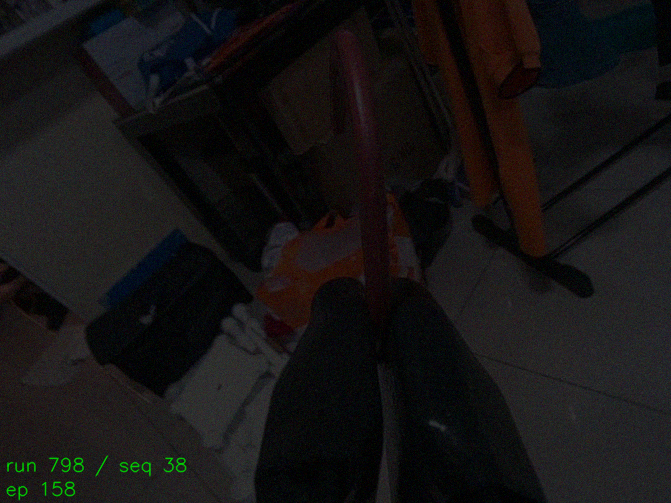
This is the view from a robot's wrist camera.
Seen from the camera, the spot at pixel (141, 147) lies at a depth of 132cm.
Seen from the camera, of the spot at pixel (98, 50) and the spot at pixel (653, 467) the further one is the spot at pixel (98, 50).
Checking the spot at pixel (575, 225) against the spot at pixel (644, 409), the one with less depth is the spot at pixel (644, 409).
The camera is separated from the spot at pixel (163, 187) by 142cm.
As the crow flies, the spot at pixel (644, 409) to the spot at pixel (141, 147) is 141cm.
